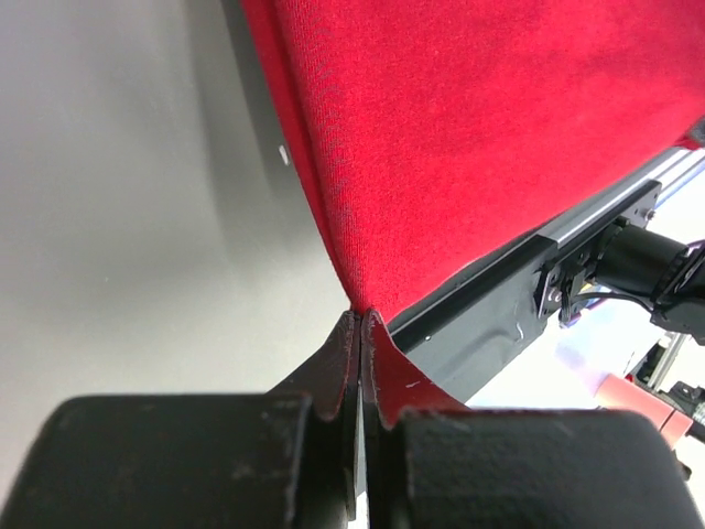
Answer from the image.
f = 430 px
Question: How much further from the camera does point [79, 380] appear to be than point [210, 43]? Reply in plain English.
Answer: Seen from the camera, point [79, 380] lies further off than point [210, 43] by about 23 millimetres.

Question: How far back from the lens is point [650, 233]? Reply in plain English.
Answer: In this image, the depth of point [650, 233] is roughly 382 millimetres.

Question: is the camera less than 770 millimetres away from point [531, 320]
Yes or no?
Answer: Yes

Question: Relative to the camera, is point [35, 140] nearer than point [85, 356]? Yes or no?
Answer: Yes

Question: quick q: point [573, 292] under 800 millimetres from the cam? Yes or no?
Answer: Yes

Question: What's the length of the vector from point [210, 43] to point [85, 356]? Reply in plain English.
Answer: Measured in 3D, the distance from point [210, 43] to point [85, 356] is 111 millimetres.

